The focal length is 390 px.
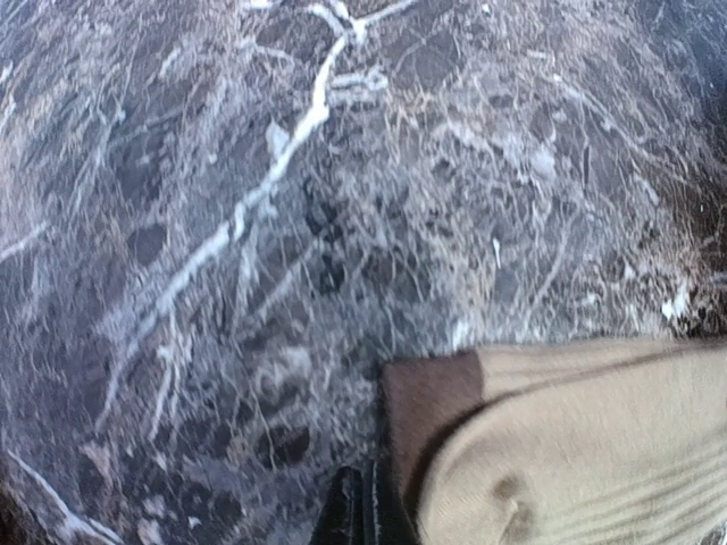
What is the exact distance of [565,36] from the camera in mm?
134

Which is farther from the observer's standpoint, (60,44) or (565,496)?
(60,44)

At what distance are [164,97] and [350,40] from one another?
0.078 meters

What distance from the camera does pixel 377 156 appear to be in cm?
12.8

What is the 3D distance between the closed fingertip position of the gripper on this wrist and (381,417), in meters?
0.027

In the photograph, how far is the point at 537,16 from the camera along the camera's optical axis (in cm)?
13.6

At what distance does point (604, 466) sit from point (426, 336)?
0.082 m

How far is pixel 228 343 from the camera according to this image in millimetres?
120

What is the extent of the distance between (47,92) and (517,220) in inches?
8.78

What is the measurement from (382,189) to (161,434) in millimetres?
113

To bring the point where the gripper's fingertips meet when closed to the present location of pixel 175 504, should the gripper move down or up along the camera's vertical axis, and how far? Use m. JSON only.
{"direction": "down", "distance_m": 0.031}

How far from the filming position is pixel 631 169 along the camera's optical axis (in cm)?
12.5

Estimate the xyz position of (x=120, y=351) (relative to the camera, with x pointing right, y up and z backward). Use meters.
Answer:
(-0.083, -0.028, -0.121)

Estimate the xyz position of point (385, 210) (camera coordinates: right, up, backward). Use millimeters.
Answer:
(10, 21, -125)

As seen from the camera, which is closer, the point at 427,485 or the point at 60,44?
the point at 427,485

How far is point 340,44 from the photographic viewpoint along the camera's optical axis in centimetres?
13.5

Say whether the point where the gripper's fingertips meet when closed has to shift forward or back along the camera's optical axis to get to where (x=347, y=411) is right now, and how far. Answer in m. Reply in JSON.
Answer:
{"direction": "forward", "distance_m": 0.026}

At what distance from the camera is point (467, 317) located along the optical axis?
120 mm

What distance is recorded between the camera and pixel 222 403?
118 millimetres

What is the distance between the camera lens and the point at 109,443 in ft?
0.381

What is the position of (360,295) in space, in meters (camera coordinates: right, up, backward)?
(0.002, -0.007, -0.121)

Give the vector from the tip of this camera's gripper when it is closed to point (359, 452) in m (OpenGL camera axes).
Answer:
(0.000, -0.005, -0.024)

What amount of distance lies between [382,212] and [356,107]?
0.134 feet

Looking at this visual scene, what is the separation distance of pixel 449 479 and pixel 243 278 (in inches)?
3.62

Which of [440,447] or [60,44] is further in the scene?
[60,44]
